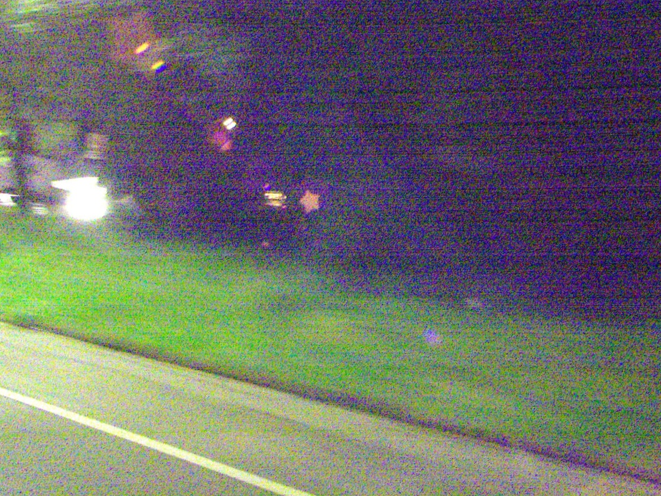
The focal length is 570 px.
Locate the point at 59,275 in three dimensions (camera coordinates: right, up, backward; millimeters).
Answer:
(-4504, -451, -9537)

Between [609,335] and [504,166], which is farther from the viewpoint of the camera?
[504,166]

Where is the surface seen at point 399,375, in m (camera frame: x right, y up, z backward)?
(0.70, -1.24, -5.61)

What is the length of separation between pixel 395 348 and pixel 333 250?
670cm

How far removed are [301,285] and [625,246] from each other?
885 cm

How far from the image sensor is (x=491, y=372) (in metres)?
5.61

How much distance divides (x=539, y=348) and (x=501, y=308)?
1588mm

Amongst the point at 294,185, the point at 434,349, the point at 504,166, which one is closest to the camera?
the point at 434,349

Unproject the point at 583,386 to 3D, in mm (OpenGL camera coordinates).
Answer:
(2381, -1252, -5205)

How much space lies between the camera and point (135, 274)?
30.6ft

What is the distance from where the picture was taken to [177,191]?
18846mm

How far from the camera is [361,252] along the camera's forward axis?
1209 cm

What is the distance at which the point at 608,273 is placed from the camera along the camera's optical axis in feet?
45.3

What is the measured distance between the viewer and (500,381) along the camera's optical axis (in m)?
5.44

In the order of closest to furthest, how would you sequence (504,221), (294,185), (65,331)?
(65,331)
(504,221)
(294,185)

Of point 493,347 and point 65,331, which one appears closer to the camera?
point 493,347

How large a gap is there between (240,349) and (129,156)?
9.27m

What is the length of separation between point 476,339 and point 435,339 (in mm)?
455

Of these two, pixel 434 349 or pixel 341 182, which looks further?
pixel 341 182

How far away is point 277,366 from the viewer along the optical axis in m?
5.87

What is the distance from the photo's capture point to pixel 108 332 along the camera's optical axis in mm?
6928

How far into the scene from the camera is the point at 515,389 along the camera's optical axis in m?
5.26

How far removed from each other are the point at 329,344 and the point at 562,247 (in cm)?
993
